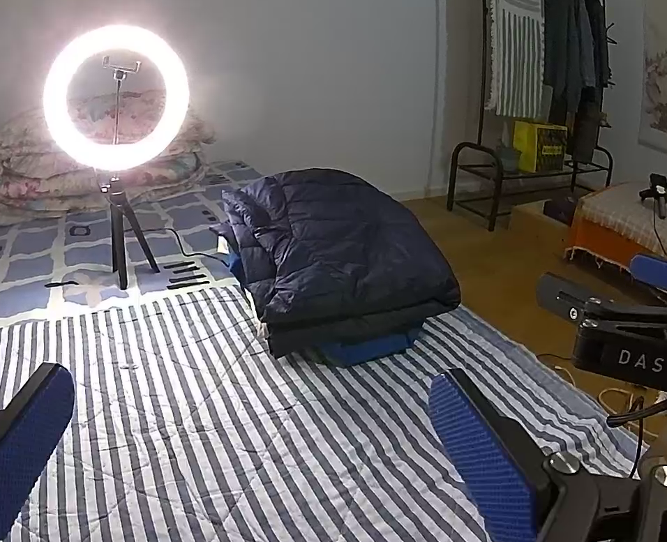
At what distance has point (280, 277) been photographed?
53.7 centimetres

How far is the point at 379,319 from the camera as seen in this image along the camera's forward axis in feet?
1.817

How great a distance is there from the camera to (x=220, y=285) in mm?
789

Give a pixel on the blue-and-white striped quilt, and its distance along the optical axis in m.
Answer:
[218, 476], 0.406 m

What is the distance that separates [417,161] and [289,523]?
225.8cm

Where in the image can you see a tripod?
[117, 117]

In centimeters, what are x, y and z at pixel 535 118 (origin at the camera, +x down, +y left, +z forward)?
(-88.6, -127.8, 230.0)

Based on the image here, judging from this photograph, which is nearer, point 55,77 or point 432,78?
point 55,77

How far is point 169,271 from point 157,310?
0.176 meters

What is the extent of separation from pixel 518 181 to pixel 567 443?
2.291 metres

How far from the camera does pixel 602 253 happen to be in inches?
63.74

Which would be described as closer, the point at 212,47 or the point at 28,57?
the point at 28,57

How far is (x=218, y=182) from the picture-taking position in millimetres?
1439

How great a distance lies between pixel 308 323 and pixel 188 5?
5.020 feet

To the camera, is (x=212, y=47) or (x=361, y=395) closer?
(x=361, y=395)

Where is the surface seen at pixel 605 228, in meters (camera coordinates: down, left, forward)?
(-0.159, -1.198, 1.581)

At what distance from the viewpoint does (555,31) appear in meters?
2.050

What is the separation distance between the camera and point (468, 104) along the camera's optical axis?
2.436 m

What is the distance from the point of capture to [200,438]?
1.474 ft
